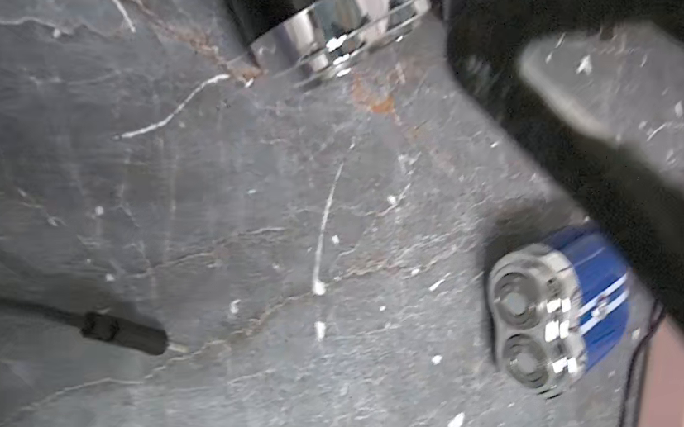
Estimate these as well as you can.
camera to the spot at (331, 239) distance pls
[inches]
6.8
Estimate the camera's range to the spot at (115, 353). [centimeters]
13.0
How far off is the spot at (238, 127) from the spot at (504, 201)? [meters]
0.121
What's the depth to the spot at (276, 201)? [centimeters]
16.1
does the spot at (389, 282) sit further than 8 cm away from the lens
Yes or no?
Yes
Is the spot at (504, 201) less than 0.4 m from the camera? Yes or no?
Yes
